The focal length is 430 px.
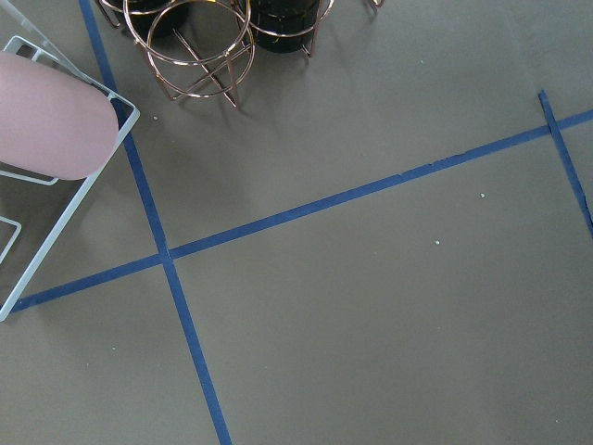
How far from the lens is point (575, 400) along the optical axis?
1.324 ft

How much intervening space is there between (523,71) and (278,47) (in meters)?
0.244

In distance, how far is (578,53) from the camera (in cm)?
43.4

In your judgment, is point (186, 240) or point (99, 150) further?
point (186, 240)

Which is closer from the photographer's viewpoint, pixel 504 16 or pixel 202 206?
pixel 202 206

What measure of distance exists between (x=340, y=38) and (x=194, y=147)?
0.577 feet

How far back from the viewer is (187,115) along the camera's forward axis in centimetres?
39.9

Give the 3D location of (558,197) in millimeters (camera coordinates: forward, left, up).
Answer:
(419, -255, 26)

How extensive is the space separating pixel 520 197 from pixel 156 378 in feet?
1.238

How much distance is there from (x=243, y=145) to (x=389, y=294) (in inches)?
7.62

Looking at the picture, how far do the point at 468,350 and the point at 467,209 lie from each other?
13.3 cm

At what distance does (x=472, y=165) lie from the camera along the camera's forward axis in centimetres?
41.5

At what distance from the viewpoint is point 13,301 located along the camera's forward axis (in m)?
0.370

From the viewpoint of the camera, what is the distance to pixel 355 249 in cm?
40.0

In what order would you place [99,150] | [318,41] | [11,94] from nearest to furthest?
[11,94], [99,150], [318,41]

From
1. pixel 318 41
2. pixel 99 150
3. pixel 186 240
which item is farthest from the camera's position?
pixel 318 41

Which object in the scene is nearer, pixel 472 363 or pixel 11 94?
pixel 11 94

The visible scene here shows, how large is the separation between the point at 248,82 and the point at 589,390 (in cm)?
43.4

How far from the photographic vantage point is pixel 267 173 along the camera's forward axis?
400 millimetres

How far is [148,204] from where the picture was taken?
38.9 cm

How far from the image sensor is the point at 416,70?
419 millimetres

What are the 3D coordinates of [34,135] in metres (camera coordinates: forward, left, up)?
(0.264, 0.161, 0.055)

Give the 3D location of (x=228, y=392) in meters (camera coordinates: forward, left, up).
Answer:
(0.381, 0.061, -0.148)
